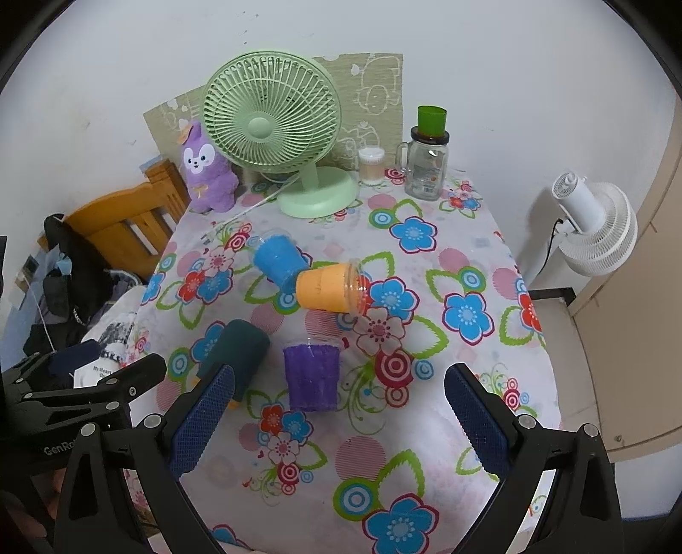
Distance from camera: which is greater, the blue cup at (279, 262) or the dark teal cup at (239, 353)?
I think the blue cup.

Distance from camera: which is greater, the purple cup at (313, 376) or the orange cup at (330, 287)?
I think the orange cup.

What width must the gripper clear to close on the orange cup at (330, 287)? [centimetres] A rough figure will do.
The orange cup at (330, 287): about 6 cm.

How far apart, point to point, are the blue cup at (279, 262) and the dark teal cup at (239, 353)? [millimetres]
Close to 139 mm.

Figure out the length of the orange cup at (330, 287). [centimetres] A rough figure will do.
It comes to about 10 cm.

